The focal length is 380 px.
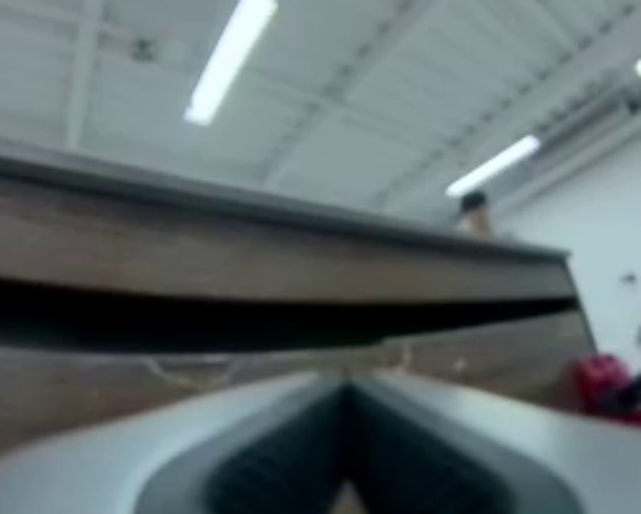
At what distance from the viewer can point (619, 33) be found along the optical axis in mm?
2272

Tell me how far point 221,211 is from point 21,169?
10.8 cm

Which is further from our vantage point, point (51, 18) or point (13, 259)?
point (51, 18)

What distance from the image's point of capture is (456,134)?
3676mm

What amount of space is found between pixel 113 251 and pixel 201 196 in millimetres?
56

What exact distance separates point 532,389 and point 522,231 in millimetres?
4949

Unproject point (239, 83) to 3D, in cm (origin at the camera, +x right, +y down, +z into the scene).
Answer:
(-65.5, -133.9, 271.1)

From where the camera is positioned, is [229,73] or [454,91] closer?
[229,73]

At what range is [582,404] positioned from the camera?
372mm

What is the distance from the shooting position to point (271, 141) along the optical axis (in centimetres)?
346.3

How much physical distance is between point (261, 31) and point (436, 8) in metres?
1.194

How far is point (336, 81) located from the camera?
2.817 m

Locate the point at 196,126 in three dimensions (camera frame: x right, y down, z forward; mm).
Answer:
(-1119, -1134, 3130)

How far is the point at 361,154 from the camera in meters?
3.825

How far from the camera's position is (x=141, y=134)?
3.102 meters

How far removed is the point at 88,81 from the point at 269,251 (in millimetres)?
2899

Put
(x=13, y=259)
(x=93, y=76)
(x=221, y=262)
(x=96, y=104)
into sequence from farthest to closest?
(x=96, y=104)
(x=93, y=76)
(x=221, y=262)
(x=13, y=259)

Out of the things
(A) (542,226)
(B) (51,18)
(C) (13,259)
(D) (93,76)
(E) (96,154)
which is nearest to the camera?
(C) (13,259)

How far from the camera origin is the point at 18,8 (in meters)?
1.729

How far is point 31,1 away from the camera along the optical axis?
170.9 cm

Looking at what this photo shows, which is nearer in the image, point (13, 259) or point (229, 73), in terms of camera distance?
point (13, 259)

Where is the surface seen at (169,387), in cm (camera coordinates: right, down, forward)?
(-7.0, 6.2, 16.9)

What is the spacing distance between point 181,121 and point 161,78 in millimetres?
517
